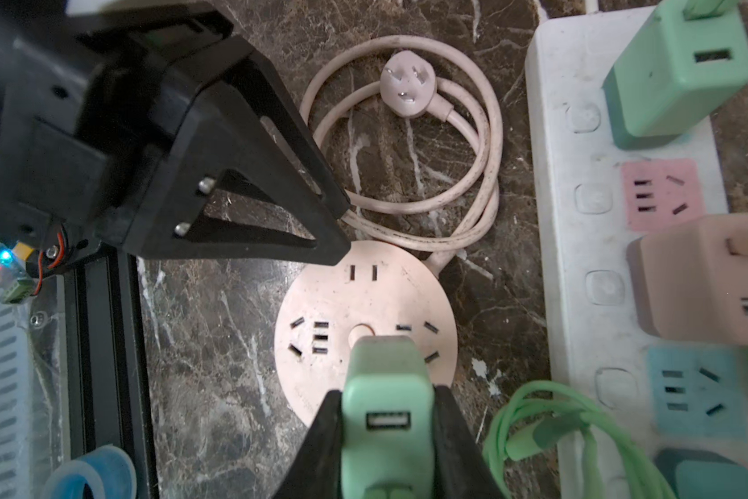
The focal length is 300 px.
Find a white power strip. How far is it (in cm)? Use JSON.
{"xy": [607, 357], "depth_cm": 13.8}
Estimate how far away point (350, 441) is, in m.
0.078
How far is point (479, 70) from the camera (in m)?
0.190
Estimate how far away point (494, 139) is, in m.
0.180
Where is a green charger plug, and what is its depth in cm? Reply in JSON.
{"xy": [684, 64], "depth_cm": 11.2}
